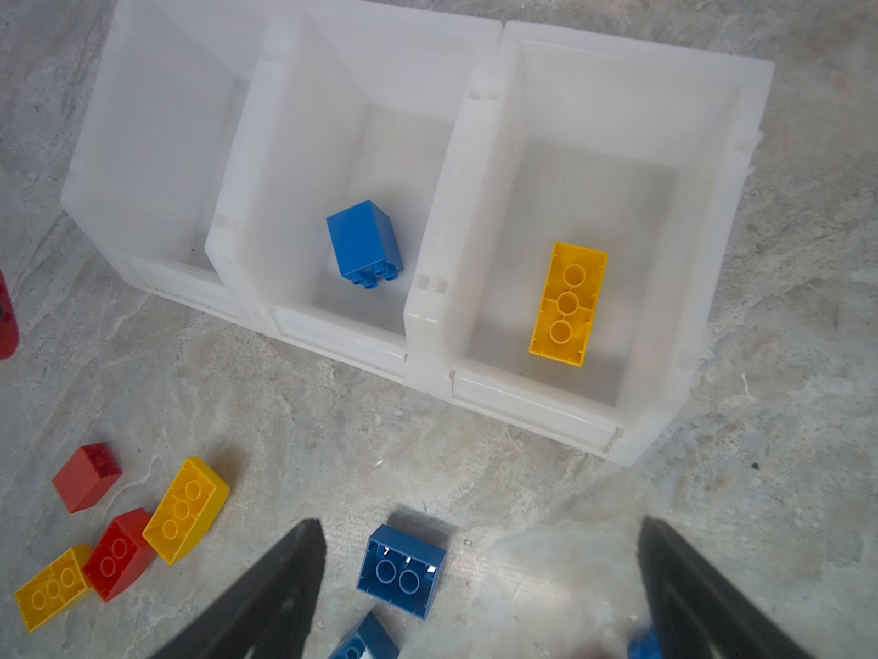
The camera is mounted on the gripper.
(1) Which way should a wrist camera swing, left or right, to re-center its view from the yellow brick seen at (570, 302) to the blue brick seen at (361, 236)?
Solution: left
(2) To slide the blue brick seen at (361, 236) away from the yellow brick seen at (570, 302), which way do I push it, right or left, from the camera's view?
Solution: left
